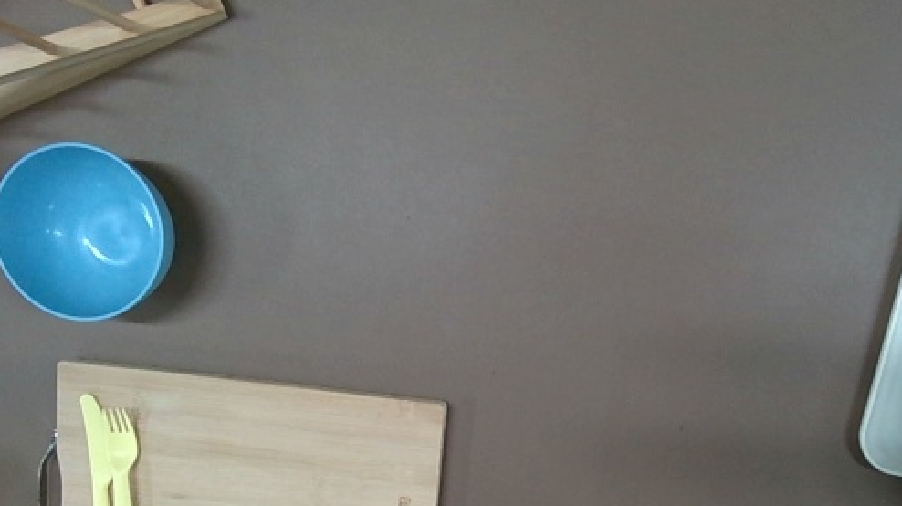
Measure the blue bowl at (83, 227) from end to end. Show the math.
Actual span: about 13.0 cm
Edges: (20, 292), (137, 174)
Span in the image = sqrt((137 - 20)^2 + (292 - 174)^2) = 166 px
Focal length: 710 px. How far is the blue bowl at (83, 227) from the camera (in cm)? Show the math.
Depth = focal length * actual span / span in the image = 710 * 13.0 / 166 = 55.6 cm
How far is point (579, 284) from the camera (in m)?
0.595
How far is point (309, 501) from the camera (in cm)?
60.7
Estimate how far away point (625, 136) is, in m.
0.578
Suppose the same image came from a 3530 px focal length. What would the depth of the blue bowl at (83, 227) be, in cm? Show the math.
Depth = focal length * actual span / span in the image = 3530 * 13.0 / 166 = 276.4 cm
